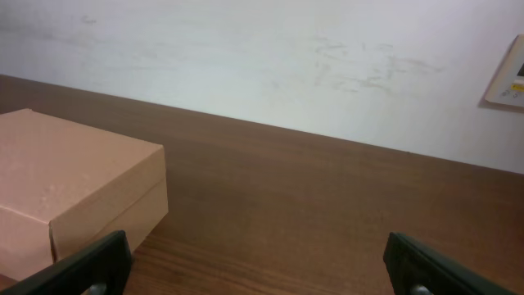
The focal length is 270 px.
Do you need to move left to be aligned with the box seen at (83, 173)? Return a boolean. True
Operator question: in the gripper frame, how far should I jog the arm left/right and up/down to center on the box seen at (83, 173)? Left by 0.156 metres and down by 0.046 metres
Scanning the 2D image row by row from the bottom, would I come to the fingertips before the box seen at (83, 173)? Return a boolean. True
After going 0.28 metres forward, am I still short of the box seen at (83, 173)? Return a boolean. False
